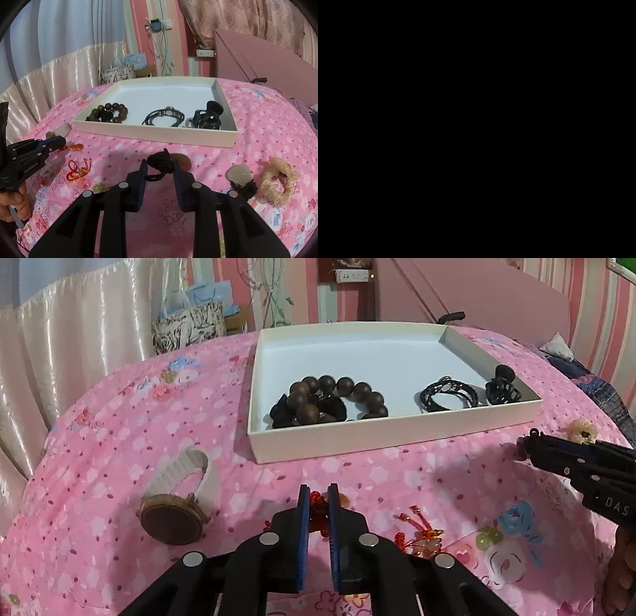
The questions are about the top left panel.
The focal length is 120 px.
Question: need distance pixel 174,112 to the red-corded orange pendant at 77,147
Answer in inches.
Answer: 8.3 in

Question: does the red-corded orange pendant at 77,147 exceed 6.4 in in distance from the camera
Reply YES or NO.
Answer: YES

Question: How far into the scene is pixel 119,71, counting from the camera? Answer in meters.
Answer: 0.705 m

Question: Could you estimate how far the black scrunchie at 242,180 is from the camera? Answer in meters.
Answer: 0.116 m

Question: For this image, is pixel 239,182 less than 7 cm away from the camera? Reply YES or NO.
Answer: NO

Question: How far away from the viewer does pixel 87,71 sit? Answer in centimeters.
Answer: 56.8 cm

